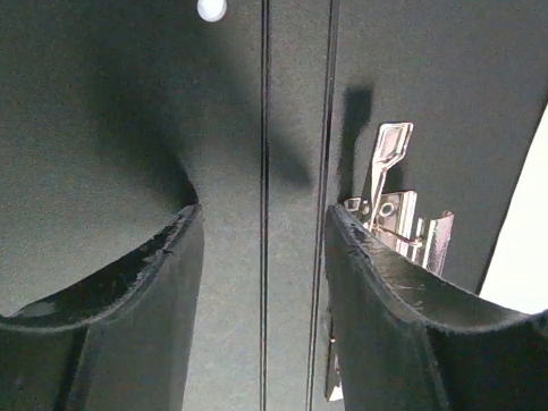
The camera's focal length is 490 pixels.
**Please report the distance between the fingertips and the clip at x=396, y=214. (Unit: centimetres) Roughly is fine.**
About 6 cm from the clip at x=396, y=214.

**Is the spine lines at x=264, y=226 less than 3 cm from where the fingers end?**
yes

